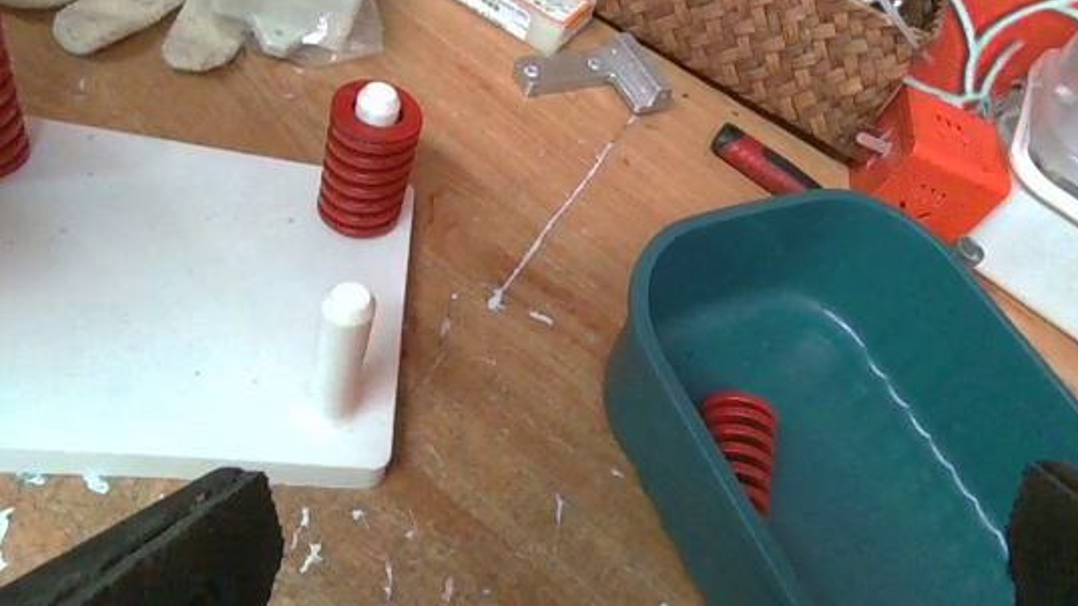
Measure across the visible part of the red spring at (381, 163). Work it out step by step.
Real span ≈ 2.9 cm
Edges: (327, 151), (413, 170)
Apparent span = √((413 - 327)² + (170 - 151)²) = 88 px
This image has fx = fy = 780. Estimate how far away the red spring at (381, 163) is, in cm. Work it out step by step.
Distance from the camera = focal length · real span / apparent span = 780 · 2.9 / 88 = 25.7 cm
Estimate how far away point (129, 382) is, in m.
0.223
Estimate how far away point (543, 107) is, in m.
0.392
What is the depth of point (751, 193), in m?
0.410
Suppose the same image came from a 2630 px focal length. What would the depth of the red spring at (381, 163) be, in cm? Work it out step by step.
Distance from the camera = focal length · real span / apparent span = 2630 · 2.9 / 88 = 86.7 cm
